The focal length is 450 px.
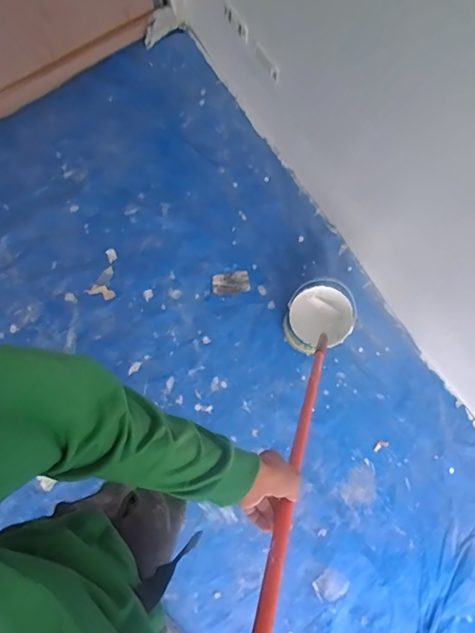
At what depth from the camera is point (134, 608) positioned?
1.350 ft

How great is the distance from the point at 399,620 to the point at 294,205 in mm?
1226

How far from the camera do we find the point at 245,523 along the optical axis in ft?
4.136

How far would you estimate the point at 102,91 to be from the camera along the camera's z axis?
1.473 metres

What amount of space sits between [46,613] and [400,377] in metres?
1.187

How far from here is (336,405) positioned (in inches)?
51.67

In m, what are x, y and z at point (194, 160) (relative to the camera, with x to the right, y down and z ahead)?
(-0.140, -0.502, 1.433)

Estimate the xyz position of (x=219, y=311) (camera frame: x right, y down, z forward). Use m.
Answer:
(-0.054, -0.017, 1.371)

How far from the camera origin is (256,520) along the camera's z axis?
582 mm

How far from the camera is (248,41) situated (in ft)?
4.019

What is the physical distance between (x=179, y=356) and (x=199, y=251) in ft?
1.121

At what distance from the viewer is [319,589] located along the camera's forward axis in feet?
3.956

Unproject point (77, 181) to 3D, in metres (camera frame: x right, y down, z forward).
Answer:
(-0.517, -0.438, 1.442)

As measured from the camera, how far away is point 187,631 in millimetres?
1235

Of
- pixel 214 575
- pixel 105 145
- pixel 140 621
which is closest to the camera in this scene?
pixel 140 621

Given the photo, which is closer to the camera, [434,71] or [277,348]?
[277,348]

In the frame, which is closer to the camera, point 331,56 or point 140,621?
point 140,621

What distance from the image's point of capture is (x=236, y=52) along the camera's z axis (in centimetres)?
155.6

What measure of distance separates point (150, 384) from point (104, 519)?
843 millimetres

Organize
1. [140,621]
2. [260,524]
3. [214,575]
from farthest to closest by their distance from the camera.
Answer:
[214,575] → [260,524] → [140,621]

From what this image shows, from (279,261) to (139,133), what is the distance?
62.7cm

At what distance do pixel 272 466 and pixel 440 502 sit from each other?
0.981 meters

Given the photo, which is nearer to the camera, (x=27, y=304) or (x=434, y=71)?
(x=27, y=304)
